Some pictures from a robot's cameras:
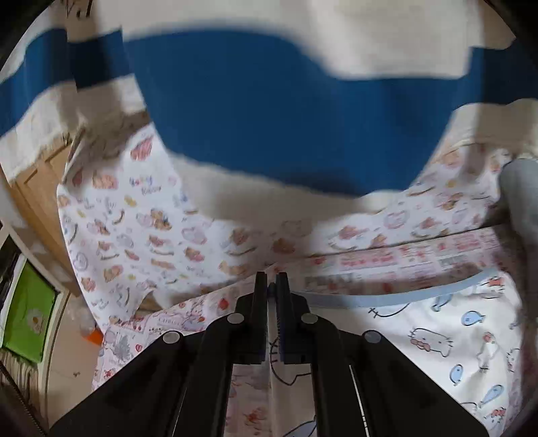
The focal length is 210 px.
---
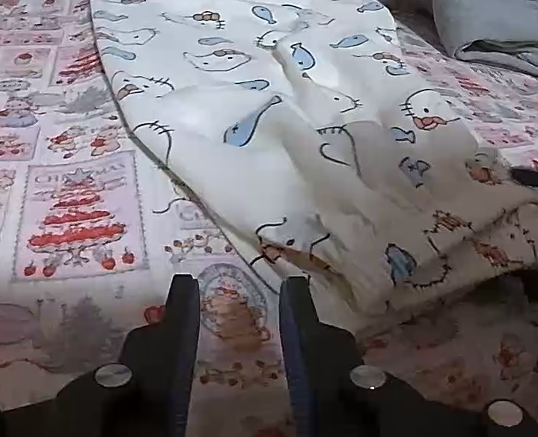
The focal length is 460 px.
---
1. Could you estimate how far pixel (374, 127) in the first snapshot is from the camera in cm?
8.2 centimeters
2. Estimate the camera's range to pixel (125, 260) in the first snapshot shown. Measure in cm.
30.8 centimeters
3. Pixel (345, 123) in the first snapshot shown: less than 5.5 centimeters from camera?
no
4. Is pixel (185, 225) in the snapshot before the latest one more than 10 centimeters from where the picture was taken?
yes
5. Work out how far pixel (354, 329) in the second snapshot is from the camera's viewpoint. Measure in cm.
16.8 centimeters
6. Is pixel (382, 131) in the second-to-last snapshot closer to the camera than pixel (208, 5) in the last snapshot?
yes
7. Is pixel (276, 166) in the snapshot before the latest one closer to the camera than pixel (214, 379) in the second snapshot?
yes
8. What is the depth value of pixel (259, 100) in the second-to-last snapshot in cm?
6.7 centimeters
